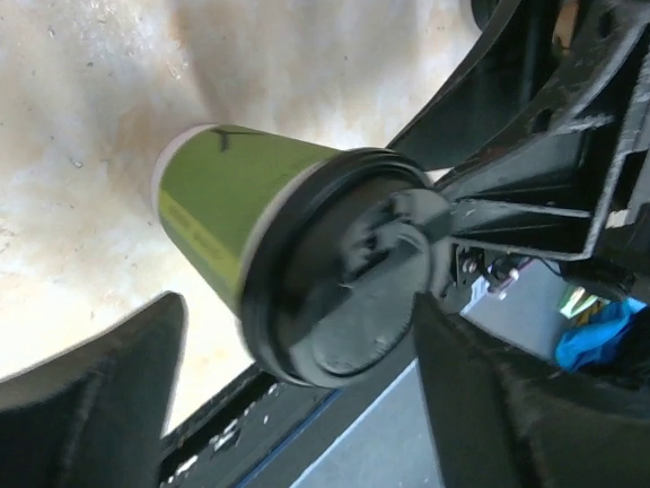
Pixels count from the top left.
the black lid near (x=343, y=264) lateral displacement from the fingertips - Right 1.4cm
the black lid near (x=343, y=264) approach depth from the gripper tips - 0.7cm
